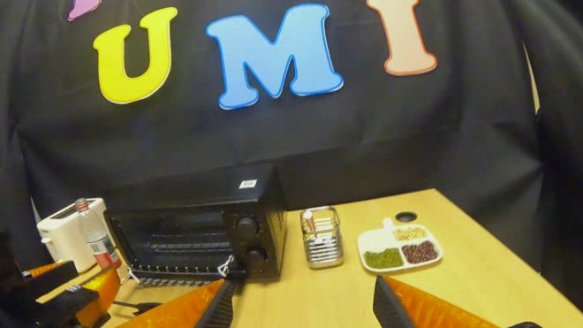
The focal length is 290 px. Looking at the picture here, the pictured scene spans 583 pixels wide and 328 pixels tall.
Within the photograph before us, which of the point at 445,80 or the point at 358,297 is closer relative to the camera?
the point at 358,297

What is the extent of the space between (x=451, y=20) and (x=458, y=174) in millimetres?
551

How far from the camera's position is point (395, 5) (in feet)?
2.24

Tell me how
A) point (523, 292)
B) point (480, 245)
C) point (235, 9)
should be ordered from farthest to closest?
point (235, 9) > point (480, 245) > point (523, 292)

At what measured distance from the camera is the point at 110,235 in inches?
20.13

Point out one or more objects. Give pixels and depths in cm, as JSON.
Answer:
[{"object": "oven", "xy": [252, 222], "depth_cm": 44.5}]

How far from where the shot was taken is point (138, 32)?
2.330 feet

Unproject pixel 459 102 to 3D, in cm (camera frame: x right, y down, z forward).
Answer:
(50.4, -20.9, 72.6)

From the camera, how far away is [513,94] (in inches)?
26.78

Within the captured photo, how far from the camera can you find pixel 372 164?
77.5 cm

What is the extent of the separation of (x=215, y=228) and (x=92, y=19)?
934 millimetres

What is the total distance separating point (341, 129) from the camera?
0.76 metres

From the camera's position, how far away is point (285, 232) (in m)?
0.67

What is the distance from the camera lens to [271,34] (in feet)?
2.34

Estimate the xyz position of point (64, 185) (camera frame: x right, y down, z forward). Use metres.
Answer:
(-0.846, 0.087, 0.806)

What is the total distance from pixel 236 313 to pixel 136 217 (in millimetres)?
264

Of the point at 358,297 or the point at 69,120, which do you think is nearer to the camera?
the point at 358,297

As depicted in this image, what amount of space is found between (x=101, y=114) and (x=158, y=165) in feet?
0.95
